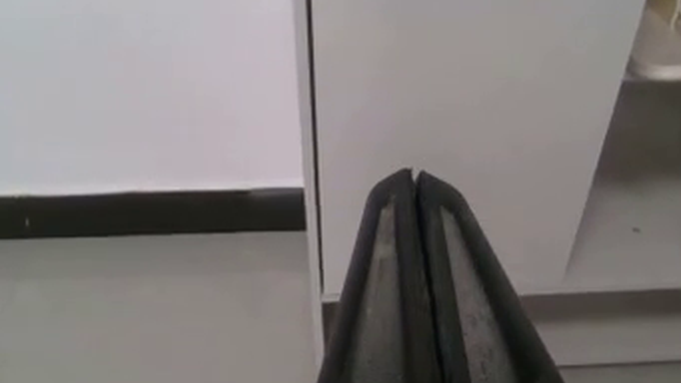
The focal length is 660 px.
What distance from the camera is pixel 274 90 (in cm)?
75.2

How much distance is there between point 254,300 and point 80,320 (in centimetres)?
19.9

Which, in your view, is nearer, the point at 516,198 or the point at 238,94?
the point at 516,198

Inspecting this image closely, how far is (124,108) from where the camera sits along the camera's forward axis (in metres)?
0.756

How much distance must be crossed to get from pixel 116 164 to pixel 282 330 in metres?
0.285

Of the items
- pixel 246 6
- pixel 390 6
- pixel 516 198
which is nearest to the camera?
pixel 390 6

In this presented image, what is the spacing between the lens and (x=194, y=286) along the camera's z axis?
788 mm

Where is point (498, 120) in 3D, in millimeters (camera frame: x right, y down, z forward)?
(119, -54, 495)

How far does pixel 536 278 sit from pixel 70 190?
0.565 metres

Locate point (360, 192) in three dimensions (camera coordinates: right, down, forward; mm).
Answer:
(15, 1, 527)

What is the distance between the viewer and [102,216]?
2.725 feet

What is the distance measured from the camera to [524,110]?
491 millimetres

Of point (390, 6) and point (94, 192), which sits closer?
point (390, 6)

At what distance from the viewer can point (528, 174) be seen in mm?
528

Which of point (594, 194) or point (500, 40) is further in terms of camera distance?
point (594, 194)

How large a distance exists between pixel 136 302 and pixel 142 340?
5.5 centimetres

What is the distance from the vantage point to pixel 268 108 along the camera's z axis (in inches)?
30.13

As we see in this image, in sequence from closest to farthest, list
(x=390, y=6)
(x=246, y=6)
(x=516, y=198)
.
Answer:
(x=390, y=6) → (x=516, y=198) → (x=246, y=6)

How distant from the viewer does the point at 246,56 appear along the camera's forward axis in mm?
725

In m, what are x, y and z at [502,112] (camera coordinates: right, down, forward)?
(0.121, -0.060, 0.492)

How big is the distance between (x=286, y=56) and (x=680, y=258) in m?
0.464

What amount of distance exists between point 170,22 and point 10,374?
416mm

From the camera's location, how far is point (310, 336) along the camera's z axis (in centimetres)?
73.9
